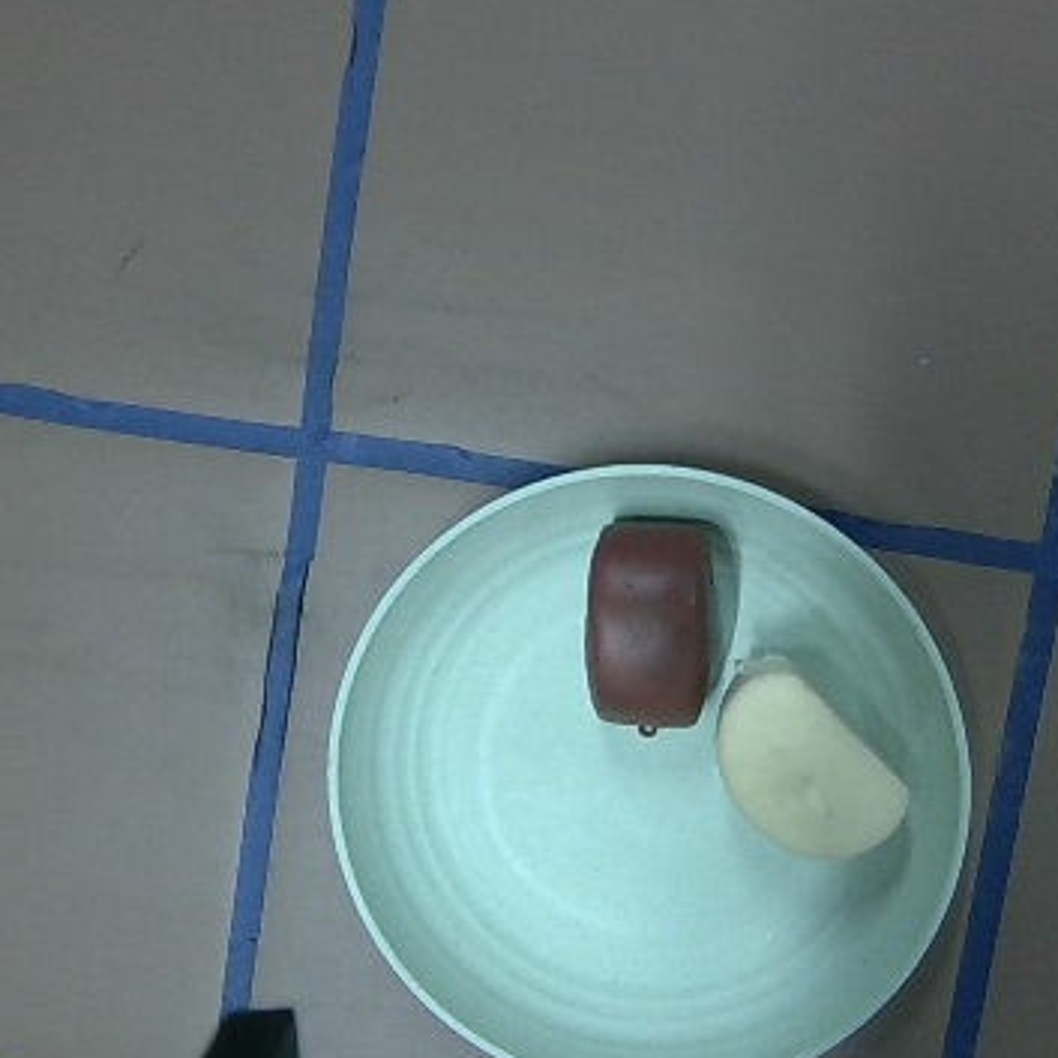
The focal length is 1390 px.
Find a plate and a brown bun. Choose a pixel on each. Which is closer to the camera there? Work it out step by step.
Plate: pixel (514, 867), depth ≈ 46.1 cm
Brown bun: pixel (654, 618), depth ≈ 41.2 cm
Comparison: 41.2 < 46.1
Answer: brown bun
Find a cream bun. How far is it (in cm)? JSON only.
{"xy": [813, 759], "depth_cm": 41.2}
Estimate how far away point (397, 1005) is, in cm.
47.3
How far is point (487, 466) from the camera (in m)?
0.46
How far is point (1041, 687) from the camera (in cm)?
44.3
